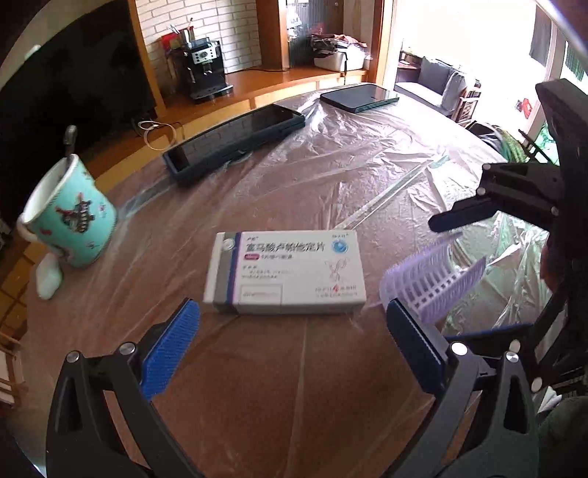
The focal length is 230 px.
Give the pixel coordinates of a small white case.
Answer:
(48, 279)

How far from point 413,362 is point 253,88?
1311 mm

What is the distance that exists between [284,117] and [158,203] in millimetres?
163

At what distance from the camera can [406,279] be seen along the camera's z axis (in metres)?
0.114

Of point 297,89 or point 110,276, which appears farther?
point 297,89

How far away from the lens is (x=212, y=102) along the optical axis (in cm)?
93.9

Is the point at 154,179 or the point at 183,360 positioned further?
the point at 154,179

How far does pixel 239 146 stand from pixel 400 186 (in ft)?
0.524

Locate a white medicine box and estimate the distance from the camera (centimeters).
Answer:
[284,272], 12.9 centimeters

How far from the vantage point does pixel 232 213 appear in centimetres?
17.5

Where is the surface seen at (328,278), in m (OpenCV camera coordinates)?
(0.020, 0.021, 0.126)

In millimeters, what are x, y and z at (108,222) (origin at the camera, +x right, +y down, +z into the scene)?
(-176, -18, 164)

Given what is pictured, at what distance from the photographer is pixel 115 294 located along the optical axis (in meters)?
0.138

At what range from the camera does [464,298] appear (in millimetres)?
129

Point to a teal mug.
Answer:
(70, 217)

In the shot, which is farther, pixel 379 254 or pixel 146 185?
pixel 146 185

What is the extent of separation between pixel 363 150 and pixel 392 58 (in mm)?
1724

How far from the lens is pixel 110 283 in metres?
0.143

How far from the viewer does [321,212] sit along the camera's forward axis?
17.3 cm

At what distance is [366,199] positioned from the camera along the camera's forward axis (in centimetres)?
18.0
